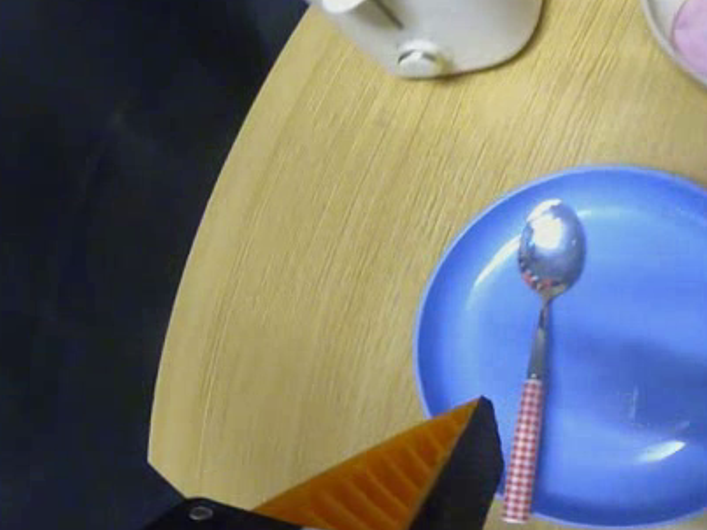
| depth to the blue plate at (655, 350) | 10.3 in |
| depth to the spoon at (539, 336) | 11.5 in |
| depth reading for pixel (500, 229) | 12.2 in |
